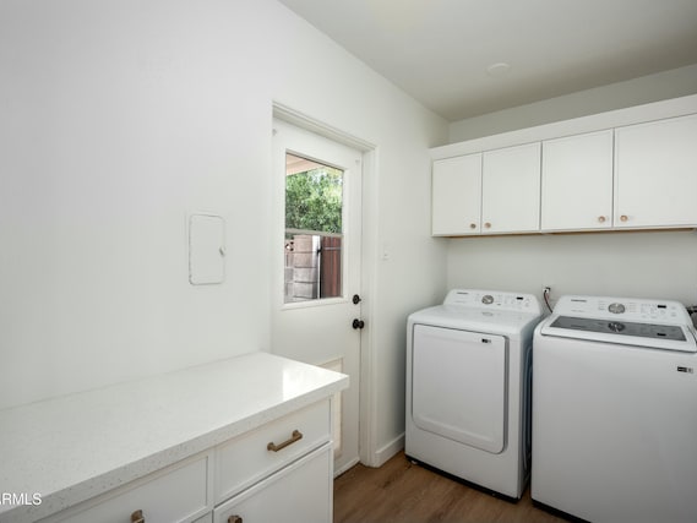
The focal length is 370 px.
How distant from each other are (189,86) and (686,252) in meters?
2.82

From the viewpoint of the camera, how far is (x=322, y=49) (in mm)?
1947

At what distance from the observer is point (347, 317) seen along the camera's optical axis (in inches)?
90.9

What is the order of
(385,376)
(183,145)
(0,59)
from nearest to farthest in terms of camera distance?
(0,59)
(183,145)
(385,376)

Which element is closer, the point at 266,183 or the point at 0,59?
the point at 0,59

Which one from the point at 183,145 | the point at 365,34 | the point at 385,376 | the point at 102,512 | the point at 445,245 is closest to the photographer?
the point at 102,512

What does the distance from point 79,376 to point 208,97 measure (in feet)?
3.55

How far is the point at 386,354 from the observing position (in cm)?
247

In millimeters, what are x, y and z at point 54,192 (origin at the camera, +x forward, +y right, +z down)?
(1069, -857, -200)

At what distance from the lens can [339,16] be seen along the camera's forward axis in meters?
1.81

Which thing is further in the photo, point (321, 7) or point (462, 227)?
point (462, 227)

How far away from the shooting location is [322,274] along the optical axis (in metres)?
2.16

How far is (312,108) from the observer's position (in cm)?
189

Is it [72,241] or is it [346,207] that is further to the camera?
[346,207]

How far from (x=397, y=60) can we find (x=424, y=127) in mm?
717

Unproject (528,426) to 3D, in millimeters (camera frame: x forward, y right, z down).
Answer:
(2218, 1077, 989)

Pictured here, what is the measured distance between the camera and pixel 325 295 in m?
2.19

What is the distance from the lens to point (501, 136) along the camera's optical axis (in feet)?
8.33

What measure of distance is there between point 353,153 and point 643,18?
1585 mm

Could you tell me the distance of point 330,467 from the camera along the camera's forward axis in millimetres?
1287

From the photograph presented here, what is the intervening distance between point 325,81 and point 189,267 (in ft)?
4.04

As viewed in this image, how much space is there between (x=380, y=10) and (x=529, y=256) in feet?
6.39

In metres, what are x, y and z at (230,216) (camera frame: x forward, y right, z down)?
(1.53, -0.49, -0.19)
